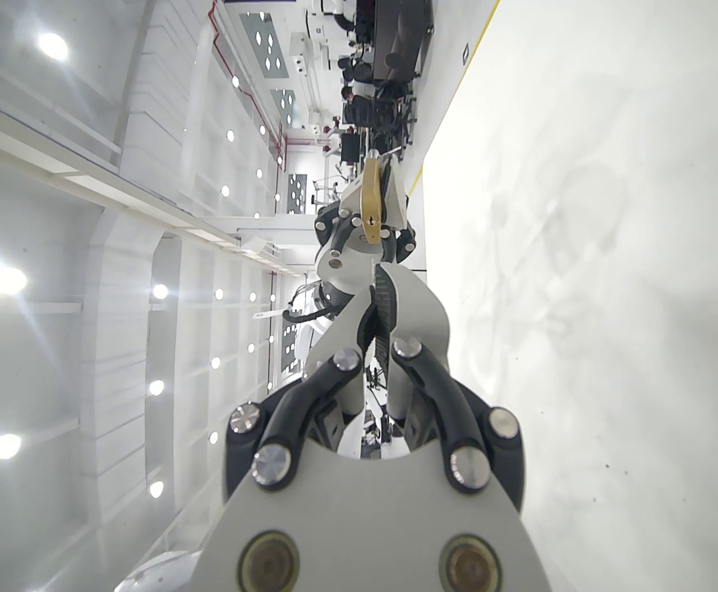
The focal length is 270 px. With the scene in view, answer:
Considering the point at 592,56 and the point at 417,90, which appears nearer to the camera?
the point at 592,56

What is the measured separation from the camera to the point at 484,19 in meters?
1.665

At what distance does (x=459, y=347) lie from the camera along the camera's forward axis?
0.452 m

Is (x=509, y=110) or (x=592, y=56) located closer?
(x=592, y=56)

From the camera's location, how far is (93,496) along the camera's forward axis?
2488 mm

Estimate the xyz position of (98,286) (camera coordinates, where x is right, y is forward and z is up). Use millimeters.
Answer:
(-2765, 2654, -66)

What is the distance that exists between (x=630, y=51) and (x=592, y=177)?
8.0 centimetres

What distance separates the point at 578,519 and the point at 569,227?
0.775 feet

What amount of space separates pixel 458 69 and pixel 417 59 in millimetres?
1975

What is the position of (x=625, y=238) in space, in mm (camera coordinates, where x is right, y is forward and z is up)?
(171, 164, 27)

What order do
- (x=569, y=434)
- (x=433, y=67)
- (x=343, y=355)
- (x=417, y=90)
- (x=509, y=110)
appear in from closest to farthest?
(x=343, y=355), (x=569, y=434), (x=509, y=110), (x=433, y=67), (x=417, y=90)

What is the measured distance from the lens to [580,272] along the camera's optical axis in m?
0.202

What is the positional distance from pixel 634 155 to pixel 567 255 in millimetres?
83

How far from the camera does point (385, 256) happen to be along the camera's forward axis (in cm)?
22.1

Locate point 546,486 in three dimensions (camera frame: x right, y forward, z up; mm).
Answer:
(174, 234, -194)

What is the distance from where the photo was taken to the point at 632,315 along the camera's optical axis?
159 millimetres

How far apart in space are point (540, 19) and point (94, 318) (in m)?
3.874

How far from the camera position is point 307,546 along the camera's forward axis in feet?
0.152

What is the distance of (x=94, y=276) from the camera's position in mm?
2664

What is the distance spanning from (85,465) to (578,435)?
4.328 meters

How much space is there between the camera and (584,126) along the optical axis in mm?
194

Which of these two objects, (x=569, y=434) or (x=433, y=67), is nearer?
(x=569, y=434)

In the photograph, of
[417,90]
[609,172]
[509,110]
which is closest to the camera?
[609,172]
